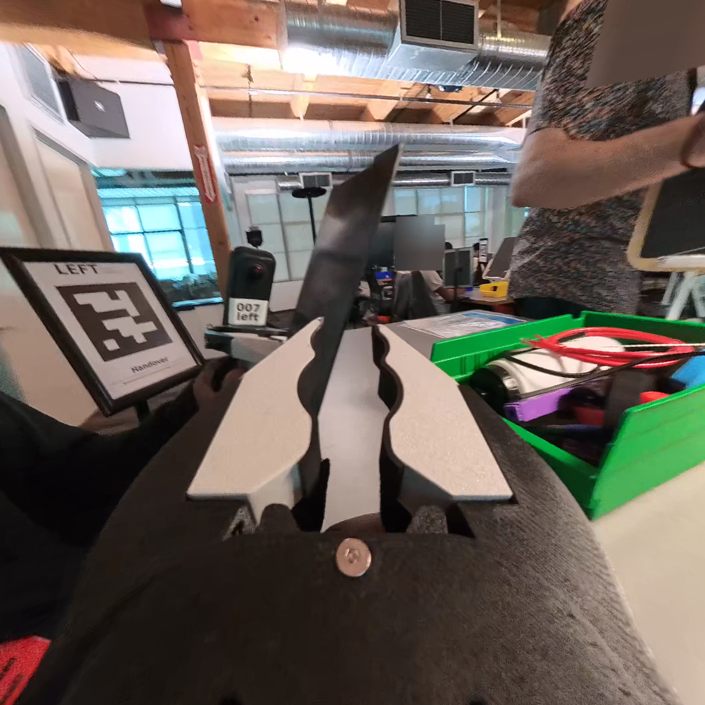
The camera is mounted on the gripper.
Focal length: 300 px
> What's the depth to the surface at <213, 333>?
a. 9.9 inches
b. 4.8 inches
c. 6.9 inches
a
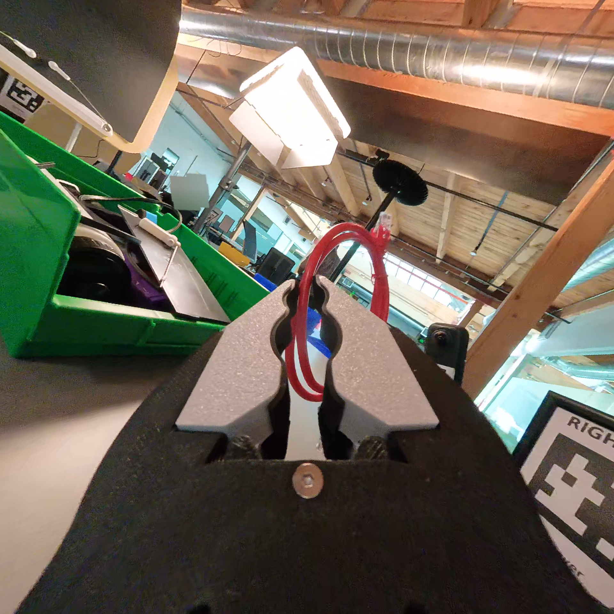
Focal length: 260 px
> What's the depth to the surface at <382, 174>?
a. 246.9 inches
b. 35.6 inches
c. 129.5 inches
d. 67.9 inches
d
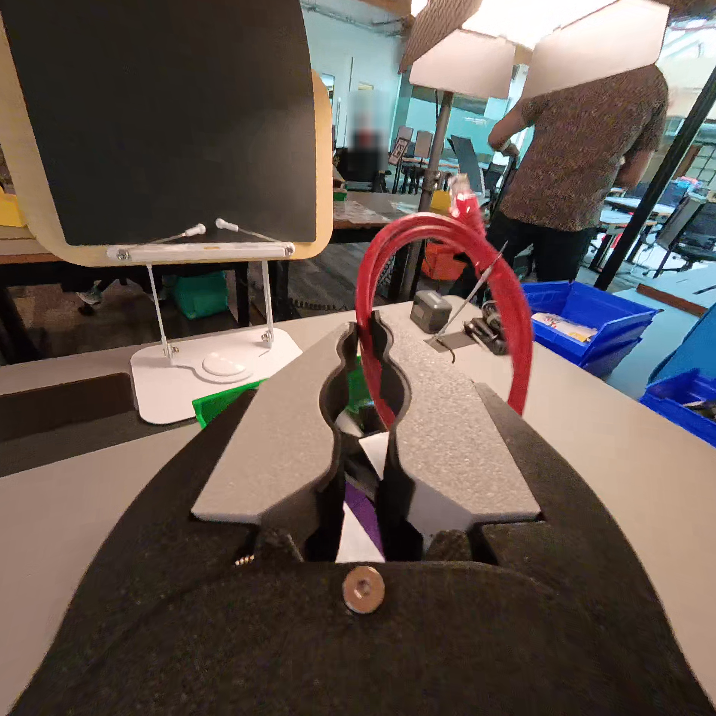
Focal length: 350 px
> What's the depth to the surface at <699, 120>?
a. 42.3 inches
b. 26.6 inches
a
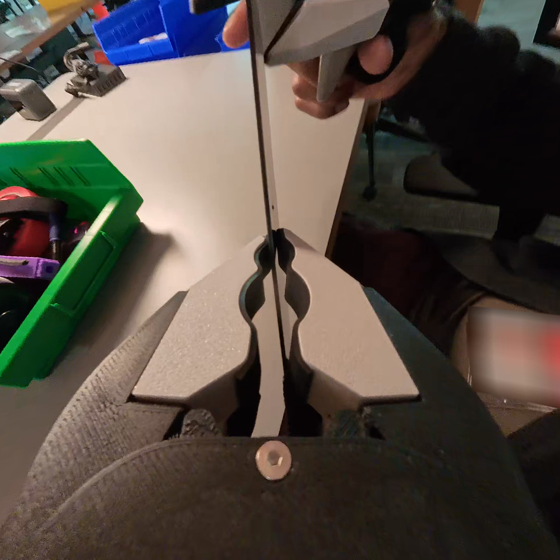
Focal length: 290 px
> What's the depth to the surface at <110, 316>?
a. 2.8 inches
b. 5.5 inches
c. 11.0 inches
c
